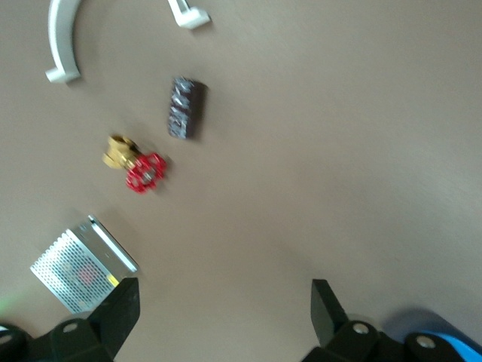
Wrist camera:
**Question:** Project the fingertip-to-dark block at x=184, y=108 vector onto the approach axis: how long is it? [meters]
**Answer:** approx. 0.151 metres

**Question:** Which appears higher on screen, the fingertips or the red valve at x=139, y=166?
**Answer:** the red valve at x=139, y=166

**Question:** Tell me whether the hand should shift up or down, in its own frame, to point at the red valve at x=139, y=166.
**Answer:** up

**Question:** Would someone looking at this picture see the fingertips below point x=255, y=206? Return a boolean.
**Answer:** true

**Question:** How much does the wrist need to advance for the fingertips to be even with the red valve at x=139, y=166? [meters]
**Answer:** approx. 0.160 metres

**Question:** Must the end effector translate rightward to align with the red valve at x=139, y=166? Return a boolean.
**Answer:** false

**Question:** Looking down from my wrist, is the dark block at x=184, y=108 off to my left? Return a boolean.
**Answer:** true

